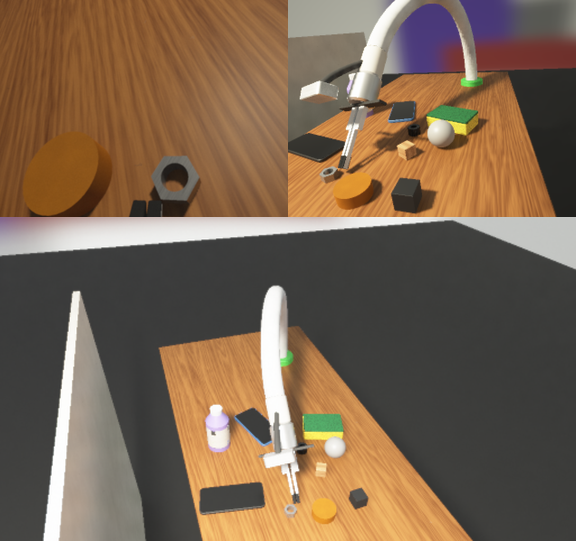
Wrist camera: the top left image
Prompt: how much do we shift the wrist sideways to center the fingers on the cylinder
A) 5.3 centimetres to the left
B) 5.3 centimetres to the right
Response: A

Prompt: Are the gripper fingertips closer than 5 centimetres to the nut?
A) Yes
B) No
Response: A

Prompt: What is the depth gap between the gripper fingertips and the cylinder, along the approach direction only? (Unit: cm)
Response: 1.6 centimetres

